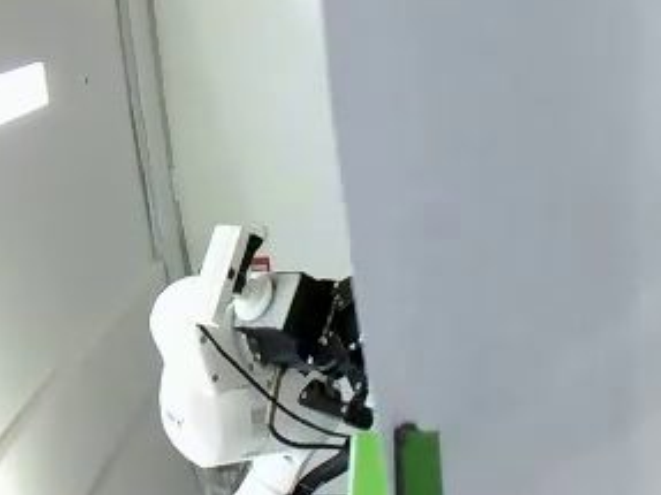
### The point at [169, 256] further away than the point at [40, 132]?
yes

### How far away does the point at [132, 491] sit from the point where this was shot? Report lengths in m.
roughly 4.07 meters

### please estimate depth for the point at [116, 309]
Report lengths in m.
roughly 4.12 meters

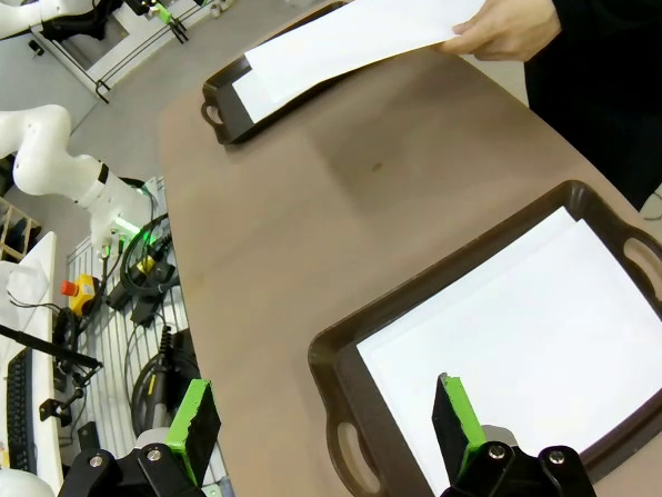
### The point at [365, 363] further away than the point at [161, 25]?
no

### How far away does the point at [153, 266] sit from the point where this was shot? Report lengths in m.
roughly 0.86 meters

### please estimate depth for the point at [520, 129]
Report lengths in m.
roughly 0.50 meters

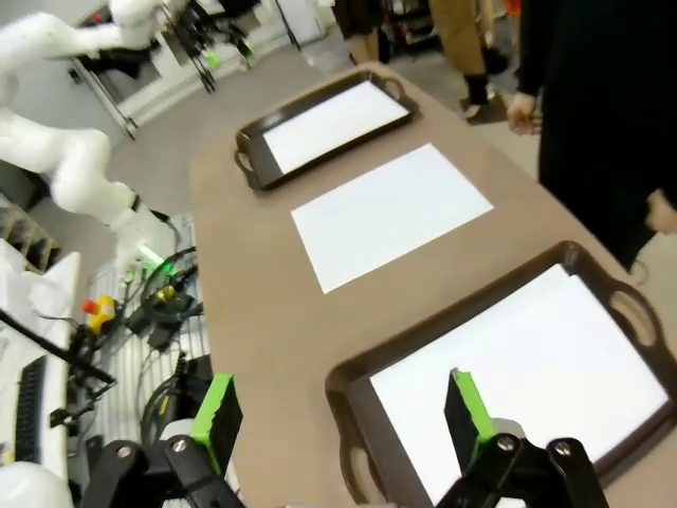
### The point at [40, 262] further away than the point at [344, 495]?
yes

### How far away does the point at [374, 25] sit from the point where this was shot? Report lengths in m.
roughly 2.11 meters

### please estimate depth for the point at [95, 88]
Report lengths in m.
roughly 3.83 meters

